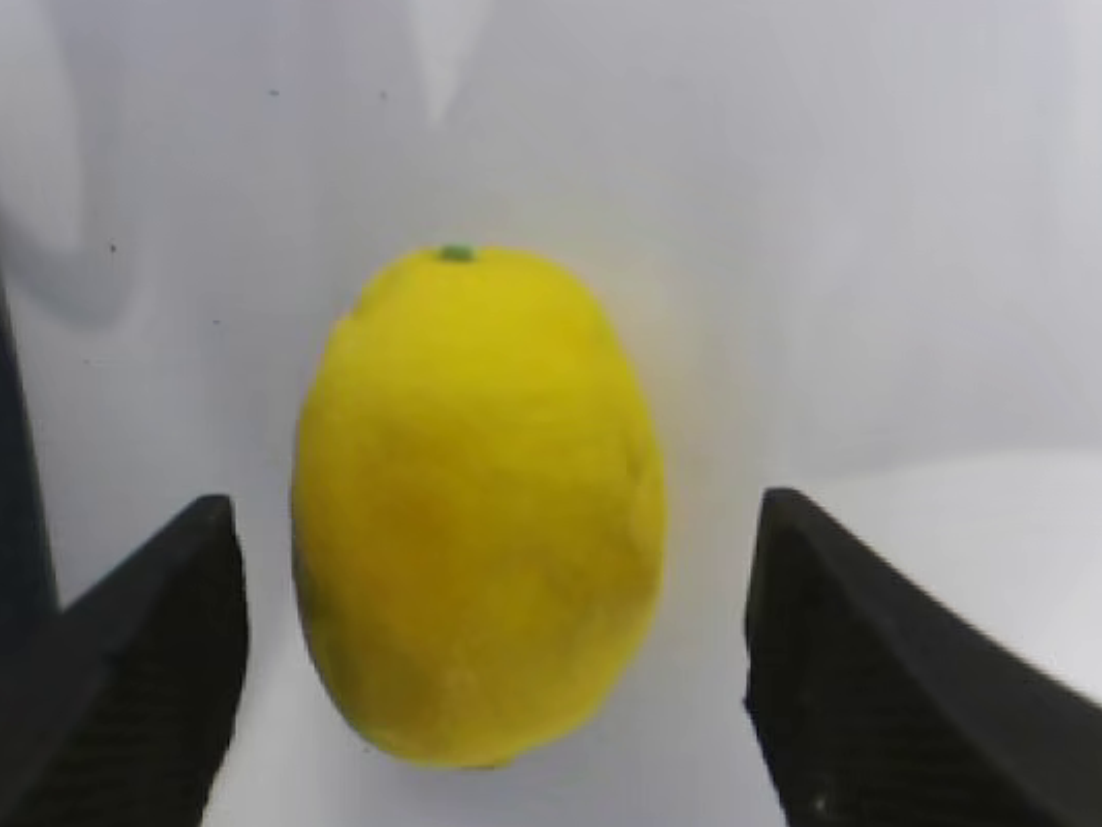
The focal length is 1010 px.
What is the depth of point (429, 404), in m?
0.115
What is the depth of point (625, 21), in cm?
14.3
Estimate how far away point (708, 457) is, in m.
0.148
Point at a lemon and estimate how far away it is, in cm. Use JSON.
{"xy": [478, 484], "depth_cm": 11.3}
